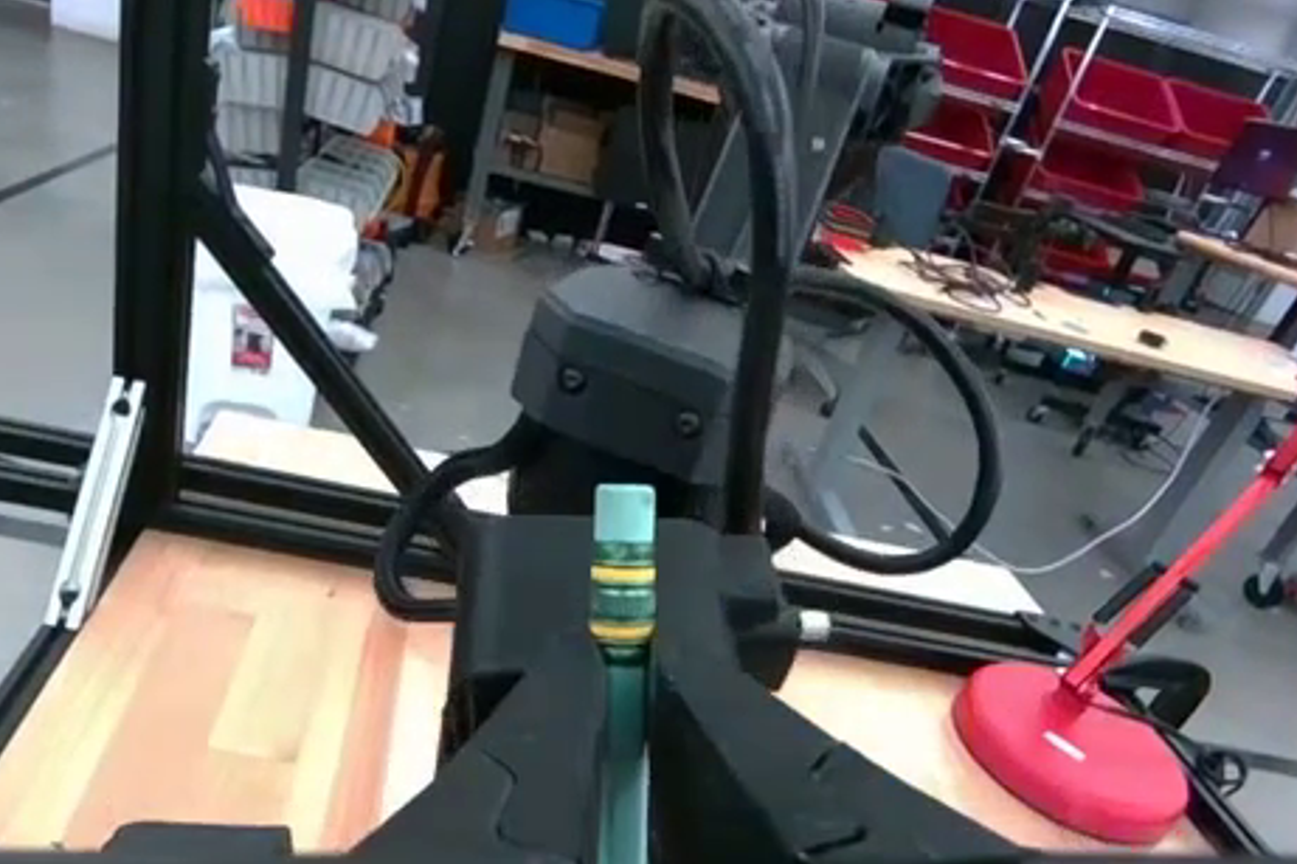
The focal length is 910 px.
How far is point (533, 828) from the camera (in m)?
0.061
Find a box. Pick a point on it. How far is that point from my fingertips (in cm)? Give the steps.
Where the fingertips would meet: pixel (616, 661), depth ≈ 10.9 cm
Box: pixel (569, 136), depth ≈ 392.3 cm
Forward = object depth - fingertip depth = 392.3 - 10.9 = 381.4 cm
Right of the fingertips ≈ 16.9 cm
Down from the fingertips ≈ -161.3 cm
Straight-line distance = √(forward² + right² + down²) = √(381.4² + 16.9² + (-161.3)²) = 414.5 cm
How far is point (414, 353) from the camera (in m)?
3.002
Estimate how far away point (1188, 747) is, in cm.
64.1
